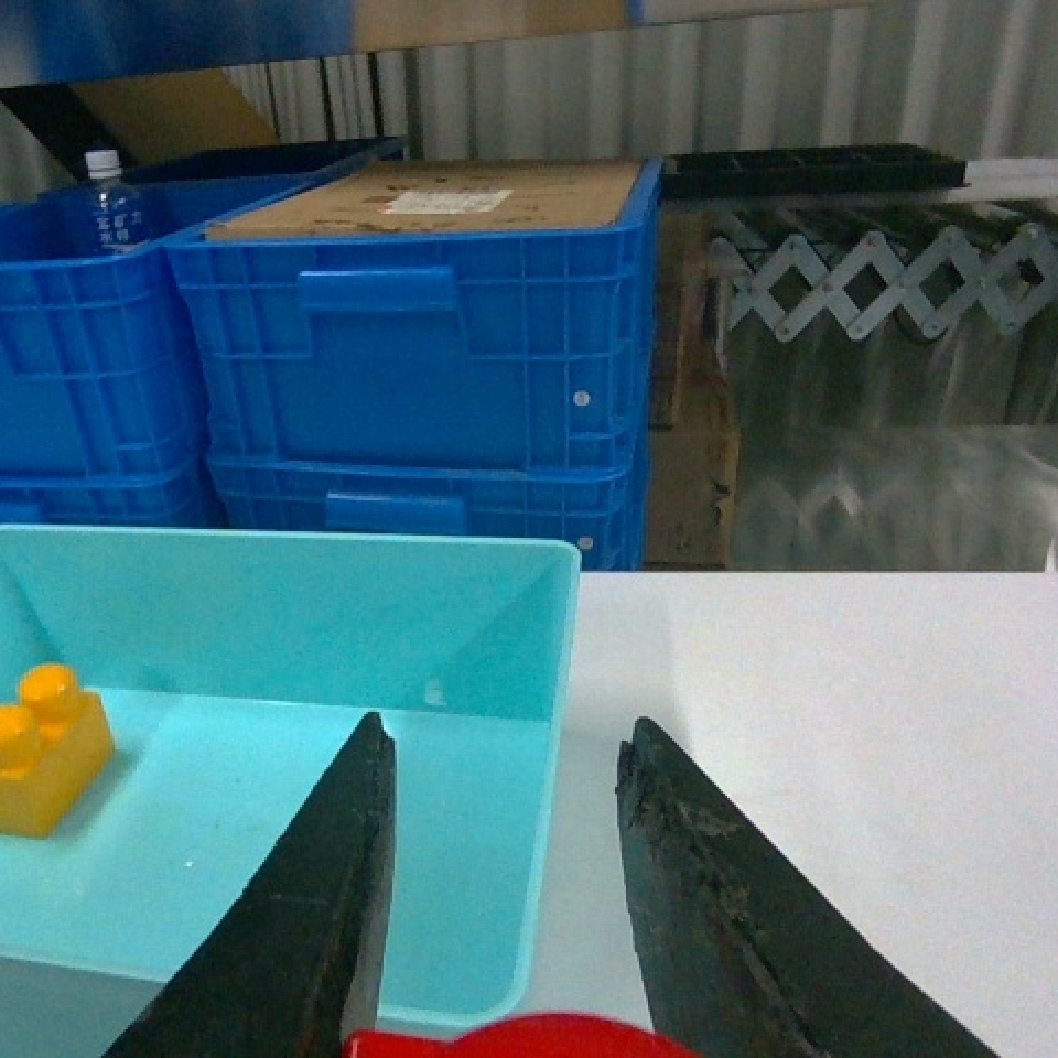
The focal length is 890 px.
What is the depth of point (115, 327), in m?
0.586
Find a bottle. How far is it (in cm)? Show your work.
Pixel: (117, 208)
Edges: (89, 205), (141, 196)
Size in the image = √((141 − 89)² + (205 − 196)²) = 53 px
True size ≈ 5.1 cm
Depth = focal length × true size ÷ size in the image = 890 × 5.1 ÷ 53 = 85.6 cm
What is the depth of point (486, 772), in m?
0.406
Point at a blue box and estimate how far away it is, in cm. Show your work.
Pixel: (486, 351)
Edges: (417, 235), (453, 466)
Size in the image = √((453 − 417)² + (466 − 235)²) = 234 px
True size ≈ 15.4 cm
Depth = focal length × true size ÷ size in the image = 890 × 15.4 ÷ 234 = 58.6 cm
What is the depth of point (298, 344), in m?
0.594
